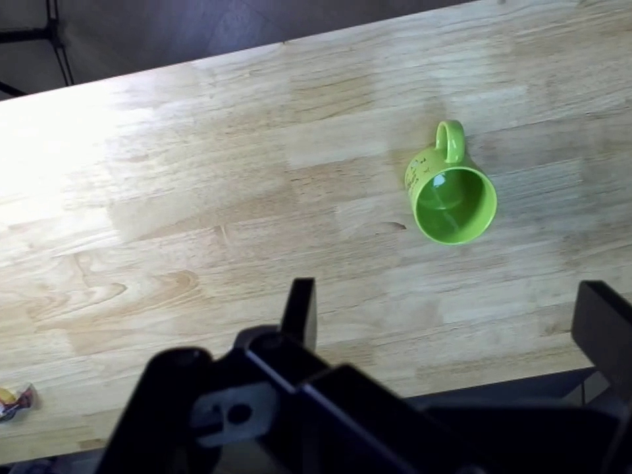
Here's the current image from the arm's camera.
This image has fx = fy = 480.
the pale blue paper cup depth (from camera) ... No pale blue paper cup in this image.
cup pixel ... (454, 204)
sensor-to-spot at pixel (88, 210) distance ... 61 centimetres.
